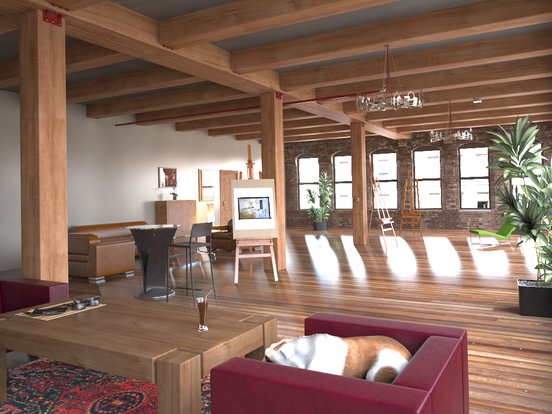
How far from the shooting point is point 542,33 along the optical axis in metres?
6.25

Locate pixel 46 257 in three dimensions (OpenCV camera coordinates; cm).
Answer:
(-213, 67, 442)

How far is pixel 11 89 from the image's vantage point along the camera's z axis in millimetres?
8933

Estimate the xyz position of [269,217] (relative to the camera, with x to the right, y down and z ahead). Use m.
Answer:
(-0.11, 0.51, 7.47)

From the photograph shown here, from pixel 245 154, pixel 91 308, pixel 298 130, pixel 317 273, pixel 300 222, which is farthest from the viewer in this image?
pixel 300 222

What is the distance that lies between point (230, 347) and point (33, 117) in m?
3.15

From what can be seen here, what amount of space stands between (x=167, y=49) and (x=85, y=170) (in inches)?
228

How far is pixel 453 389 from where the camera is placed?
2.10m

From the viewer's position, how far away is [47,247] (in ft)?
14.6

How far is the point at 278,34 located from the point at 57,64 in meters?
2.78

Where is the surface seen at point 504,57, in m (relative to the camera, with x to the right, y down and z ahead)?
(3.15, -1.75, 6.57)

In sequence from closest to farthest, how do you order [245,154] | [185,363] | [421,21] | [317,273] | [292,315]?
[185,363], [292,315], [421,21], [317,273], [245,154]

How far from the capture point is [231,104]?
34.4 ft

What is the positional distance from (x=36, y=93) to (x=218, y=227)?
7.61m

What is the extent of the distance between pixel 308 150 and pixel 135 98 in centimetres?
922

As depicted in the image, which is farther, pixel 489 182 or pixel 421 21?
pixel 489 182

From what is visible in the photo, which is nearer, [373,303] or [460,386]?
[460,386]

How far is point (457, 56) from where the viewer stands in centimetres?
676

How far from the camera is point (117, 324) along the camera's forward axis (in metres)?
2.89

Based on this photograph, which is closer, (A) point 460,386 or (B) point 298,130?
(A) point 460,386

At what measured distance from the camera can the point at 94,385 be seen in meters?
3.31

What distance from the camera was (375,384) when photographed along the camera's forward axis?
5.88 feet

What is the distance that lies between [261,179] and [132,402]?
4883mm
